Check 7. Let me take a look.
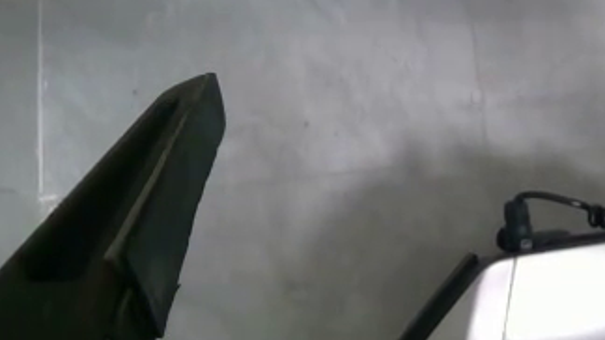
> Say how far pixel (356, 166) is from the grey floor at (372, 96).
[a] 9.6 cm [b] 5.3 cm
[a] 9.6 cm
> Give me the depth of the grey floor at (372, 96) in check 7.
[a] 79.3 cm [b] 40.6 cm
[a] 79.3 cm
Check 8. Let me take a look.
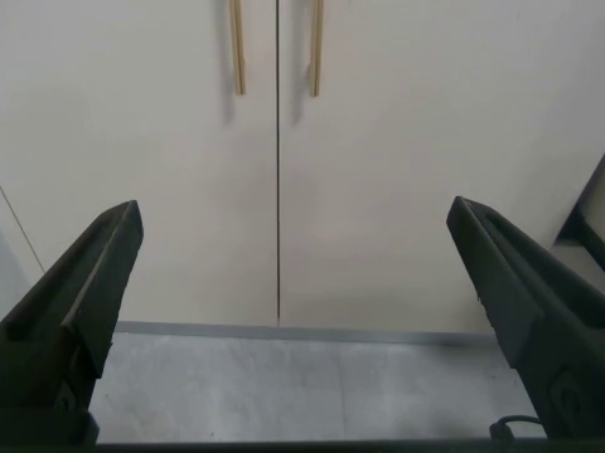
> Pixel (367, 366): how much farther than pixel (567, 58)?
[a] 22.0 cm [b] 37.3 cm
[b] 37.3 cm
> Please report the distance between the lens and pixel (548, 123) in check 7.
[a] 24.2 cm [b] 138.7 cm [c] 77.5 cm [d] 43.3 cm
[c] 77.5 cm
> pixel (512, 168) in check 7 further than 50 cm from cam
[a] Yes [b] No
[a] Yes
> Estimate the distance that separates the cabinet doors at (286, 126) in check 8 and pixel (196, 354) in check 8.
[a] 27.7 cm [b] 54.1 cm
[b] 54.1 cm
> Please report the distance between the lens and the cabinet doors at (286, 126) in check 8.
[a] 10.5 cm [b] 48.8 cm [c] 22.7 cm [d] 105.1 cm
[b] 48.8 cm
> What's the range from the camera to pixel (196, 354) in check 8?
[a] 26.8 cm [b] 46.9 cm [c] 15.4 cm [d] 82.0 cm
[d] 82.0 cm
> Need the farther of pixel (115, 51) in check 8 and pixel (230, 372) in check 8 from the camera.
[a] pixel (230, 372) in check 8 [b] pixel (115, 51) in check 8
[a] pixel (230, 372) in check 8
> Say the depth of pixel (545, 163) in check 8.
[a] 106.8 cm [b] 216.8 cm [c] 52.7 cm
[c] 52.7 cm
